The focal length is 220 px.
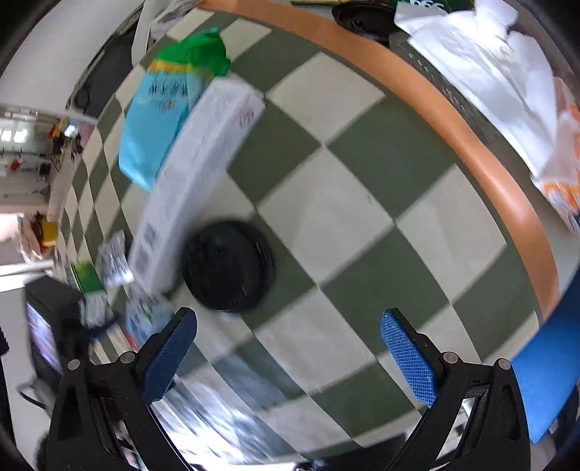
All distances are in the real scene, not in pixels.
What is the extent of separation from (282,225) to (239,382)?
0.591 feet

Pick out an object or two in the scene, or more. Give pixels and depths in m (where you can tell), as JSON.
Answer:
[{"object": "blue packet", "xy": [159, 108]}, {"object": "blue chair", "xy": [551, 377]}, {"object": "white box", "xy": [191, 180], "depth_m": 0.185}, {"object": "black lid", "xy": [228, 266], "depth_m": 0.198}]

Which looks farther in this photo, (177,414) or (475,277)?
(177,414)

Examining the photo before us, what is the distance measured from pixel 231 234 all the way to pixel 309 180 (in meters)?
0.084

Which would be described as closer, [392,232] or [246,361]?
[392,232]

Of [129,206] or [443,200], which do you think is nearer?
[443,200]

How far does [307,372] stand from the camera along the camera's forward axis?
0.188m

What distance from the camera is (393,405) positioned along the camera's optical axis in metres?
0.160

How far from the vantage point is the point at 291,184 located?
188 millimetres

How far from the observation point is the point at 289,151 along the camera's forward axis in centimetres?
18.7

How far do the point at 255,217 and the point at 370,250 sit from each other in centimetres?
10.4

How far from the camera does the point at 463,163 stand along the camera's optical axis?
141 millimetres

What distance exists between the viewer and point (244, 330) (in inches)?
8.18

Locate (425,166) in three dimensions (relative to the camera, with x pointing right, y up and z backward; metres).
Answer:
(0.111, 0.066, -0.152)

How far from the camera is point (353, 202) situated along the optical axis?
0.566 feet

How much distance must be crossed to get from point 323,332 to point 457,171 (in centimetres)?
18.3

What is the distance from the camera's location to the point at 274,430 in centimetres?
20.3

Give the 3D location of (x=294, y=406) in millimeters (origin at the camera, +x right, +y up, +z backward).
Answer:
(4, -170, -194)
